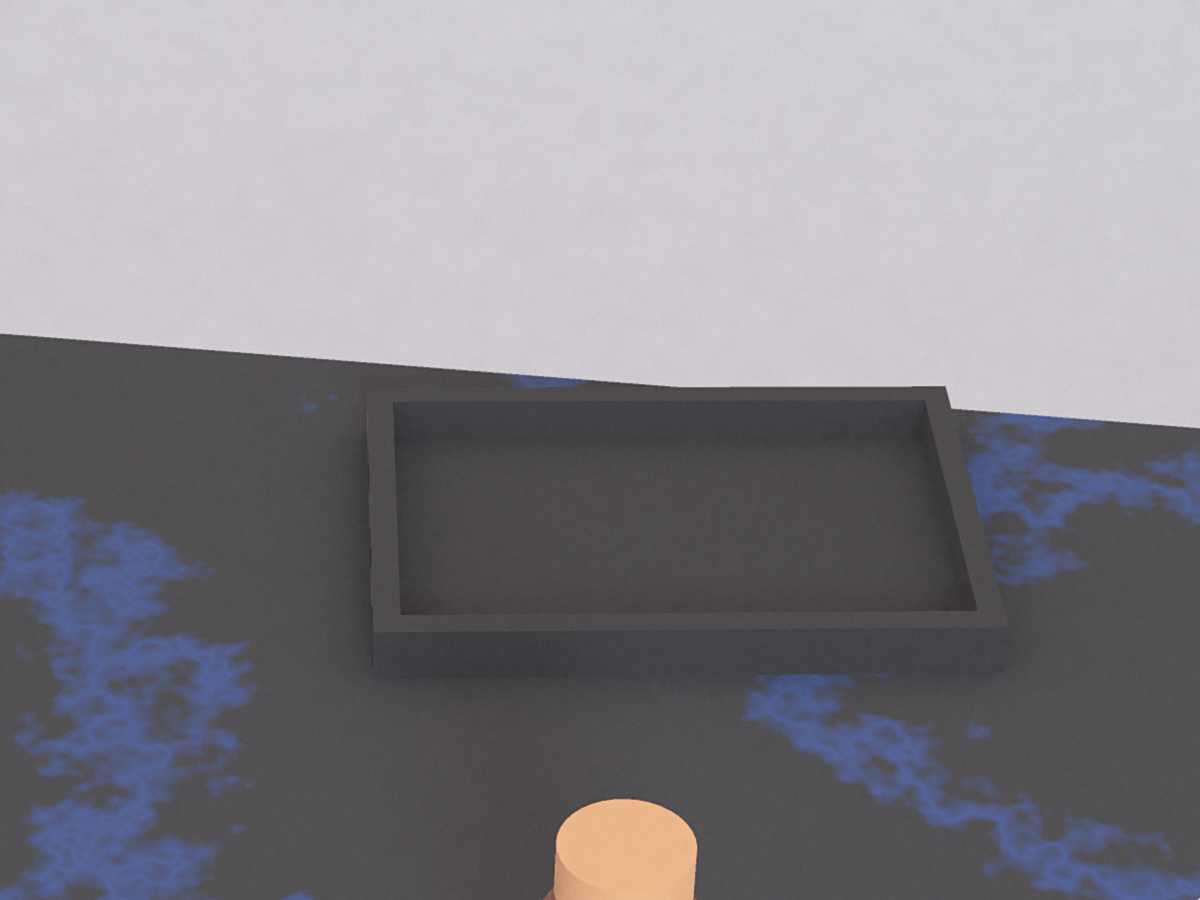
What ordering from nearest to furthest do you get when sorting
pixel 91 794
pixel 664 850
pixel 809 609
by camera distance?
pixel 664 850 → pixel 91 794 → pixel 809 609

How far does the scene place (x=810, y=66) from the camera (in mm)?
3205

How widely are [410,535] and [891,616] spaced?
0.14m

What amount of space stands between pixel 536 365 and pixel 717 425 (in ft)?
5.68

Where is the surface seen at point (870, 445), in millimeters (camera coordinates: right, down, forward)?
(81, -1, 1063)

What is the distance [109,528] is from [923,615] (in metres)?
0.23

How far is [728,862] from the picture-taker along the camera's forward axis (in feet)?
2.99

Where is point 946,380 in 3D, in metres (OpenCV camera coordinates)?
(0.271, -0.054, 2.796)

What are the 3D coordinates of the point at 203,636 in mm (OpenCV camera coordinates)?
(-109, 51, 979)

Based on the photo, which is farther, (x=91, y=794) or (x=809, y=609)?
(x=809, y=609)

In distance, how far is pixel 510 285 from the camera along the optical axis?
113.49 inches

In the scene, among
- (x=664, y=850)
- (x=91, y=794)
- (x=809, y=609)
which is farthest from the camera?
(x=809, y=609)

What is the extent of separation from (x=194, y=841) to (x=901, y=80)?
7.714 ft

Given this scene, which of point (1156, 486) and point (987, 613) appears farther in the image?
point (1156, 486)

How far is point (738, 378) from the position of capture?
2.79 metres

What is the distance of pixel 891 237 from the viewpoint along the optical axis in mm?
2969

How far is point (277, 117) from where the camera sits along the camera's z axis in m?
3.09

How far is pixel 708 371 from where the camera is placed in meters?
2.79

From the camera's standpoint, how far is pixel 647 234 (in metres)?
2.96

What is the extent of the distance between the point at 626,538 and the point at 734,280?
74.56 inches

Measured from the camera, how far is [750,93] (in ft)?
10.37

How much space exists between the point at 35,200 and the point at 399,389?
1.96 meters

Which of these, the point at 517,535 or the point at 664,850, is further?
the point at 517,535
